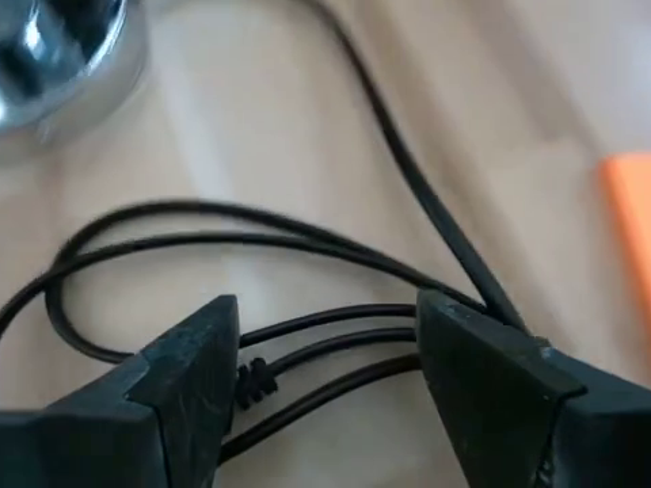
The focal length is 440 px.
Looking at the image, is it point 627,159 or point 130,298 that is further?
point 627,159

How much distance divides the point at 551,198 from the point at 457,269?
4.2 centimetres

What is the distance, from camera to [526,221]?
0.144 meters

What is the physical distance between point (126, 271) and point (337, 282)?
2.40 inches

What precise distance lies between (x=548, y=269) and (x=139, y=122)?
137 mm

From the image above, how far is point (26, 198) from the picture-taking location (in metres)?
0.126

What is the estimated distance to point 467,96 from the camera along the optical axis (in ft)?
0.523

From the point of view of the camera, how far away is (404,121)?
5.99 inches

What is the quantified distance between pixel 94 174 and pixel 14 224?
2.7 centimetres

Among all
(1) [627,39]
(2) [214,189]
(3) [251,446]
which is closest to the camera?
(3) [251,446]

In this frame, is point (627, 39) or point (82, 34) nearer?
point (82, 34)

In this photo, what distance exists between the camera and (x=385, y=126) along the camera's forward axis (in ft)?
0.493

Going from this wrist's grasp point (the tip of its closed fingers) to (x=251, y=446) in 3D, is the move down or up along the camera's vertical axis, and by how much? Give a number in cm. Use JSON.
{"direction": "down", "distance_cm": 3.1}

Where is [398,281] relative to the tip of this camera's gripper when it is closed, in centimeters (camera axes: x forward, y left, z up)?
(2.2, -2.1, 0.8)

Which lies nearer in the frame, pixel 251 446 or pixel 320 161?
pixel 251 446

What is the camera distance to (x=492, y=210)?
0.144 meters

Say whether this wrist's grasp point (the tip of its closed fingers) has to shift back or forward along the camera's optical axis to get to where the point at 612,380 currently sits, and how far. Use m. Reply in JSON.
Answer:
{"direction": "back", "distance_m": 0.042}

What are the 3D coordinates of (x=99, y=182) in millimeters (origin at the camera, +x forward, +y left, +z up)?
(130, 70, 19)

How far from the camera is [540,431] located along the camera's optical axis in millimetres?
65

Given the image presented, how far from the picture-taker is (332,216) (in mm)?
136

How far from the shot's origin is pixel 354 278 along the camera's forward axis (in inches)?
5.14

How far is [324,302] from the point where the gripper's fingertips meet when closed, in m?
0.018

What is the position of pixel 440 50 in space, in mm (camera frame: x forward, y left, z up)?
(166, -42, 71)

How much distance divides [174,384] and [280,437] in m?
0.060

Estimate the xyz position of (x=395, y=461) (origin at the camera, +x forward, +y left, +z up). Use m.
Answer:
(0.115, -0.018, -0.056)

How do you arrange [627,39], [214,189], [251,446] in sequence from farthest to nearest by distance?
[627,39]
[214,189]
[251,446]
